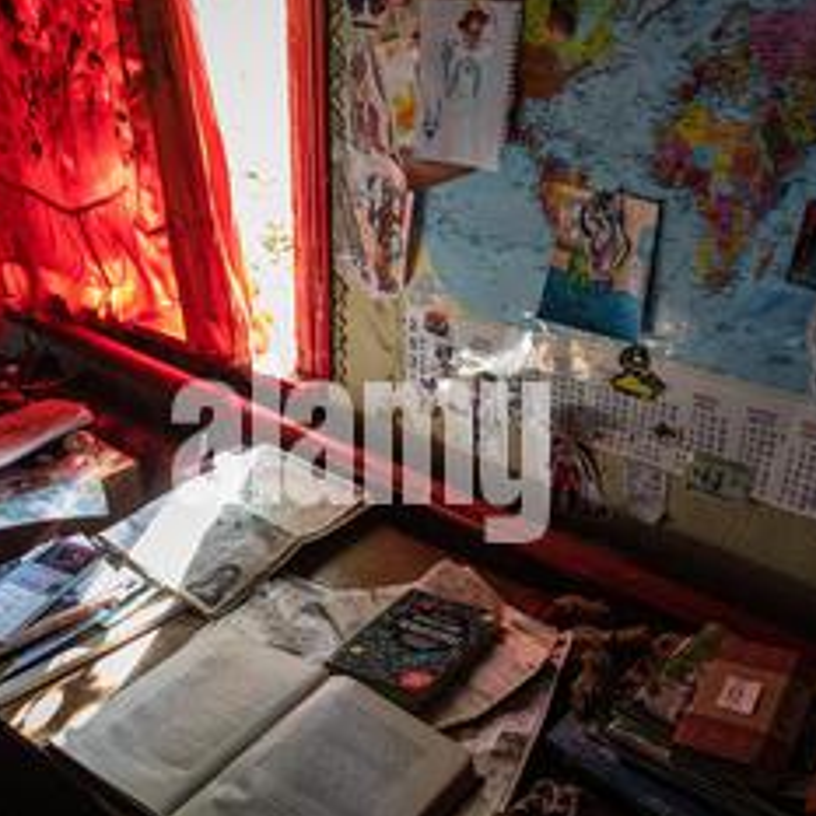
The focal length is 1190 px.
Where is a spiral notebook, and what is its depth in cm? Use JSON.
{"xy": [467, 78], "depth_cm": 136.7}
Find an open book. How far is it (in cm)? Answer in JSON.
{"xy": [274, 772], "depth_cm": 117.1}
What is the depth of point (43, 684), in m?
1.329
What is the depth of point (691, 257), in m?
1.264
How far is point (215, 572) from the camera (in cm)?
145.7
